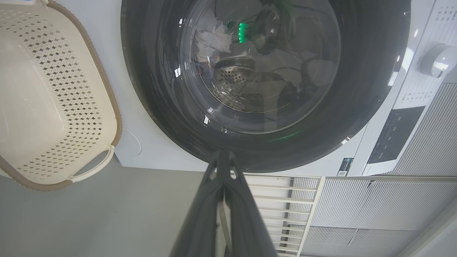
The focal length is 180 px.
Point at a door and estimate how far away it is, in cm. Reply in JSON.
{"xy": [364, 71], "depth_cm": 27.1}
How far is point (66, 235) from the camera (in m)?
0.386
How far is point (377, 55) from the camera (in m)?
0.251
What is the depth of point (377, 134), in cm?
37.0
